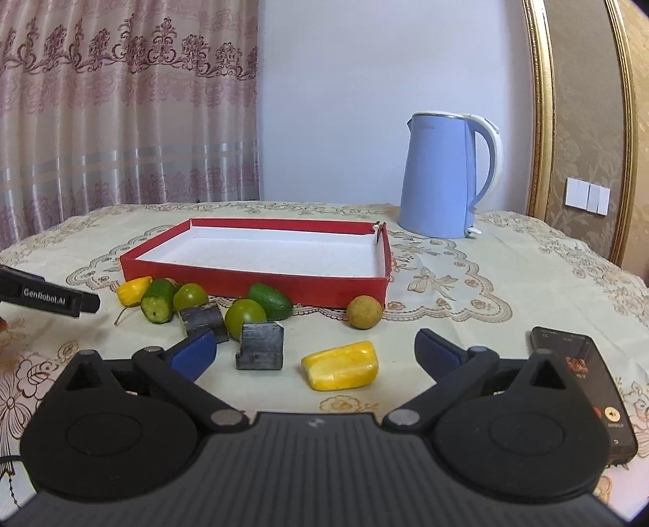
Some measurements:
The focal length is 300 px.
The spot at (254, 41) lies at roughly 1.224 metres from the camera.
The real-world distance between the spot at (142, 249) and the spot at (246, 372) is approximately 0.260 metres.
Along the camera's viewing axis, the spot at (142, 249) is 0.362 metres out.
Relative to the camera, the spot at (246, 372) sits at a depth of 0.202 metres.
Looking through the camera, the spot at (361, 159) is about 1.212 metres away.
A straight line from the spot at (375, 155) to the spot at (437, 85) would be 0.391 metres long.
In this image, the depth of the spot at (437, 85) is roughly 0.929 metres.
